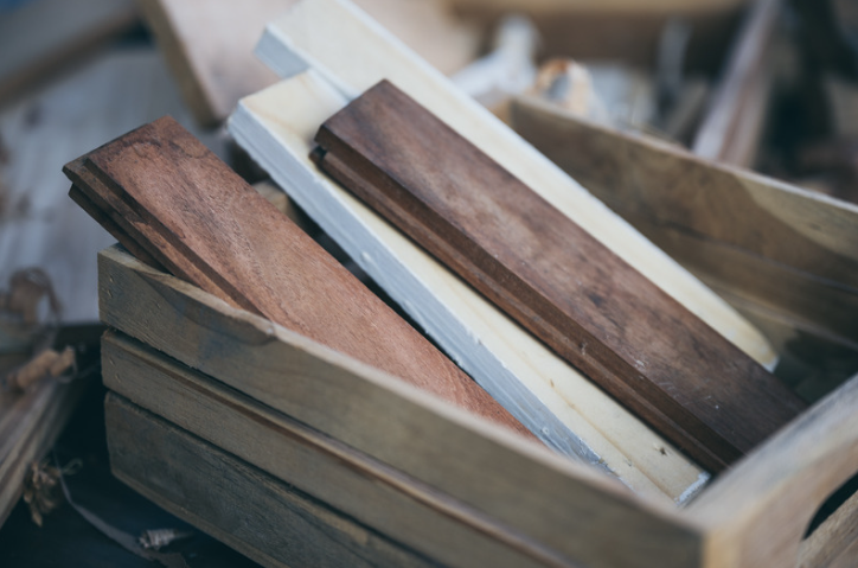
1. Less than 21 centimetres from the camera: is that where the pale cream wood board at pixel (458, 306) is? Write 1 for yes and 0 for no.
0
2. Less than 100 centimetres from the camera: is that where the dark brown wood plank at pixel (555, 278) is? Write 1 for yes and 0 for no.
1
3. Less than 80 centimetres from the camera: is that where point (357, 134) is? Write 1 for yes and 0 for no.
1
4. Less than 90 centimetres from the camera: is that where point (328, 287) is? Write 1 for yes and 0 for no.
1
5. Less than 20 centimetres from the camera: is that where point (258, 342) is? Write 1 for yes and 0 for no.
0
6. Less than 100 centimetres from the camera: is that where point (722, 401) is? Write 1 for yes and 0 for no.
1
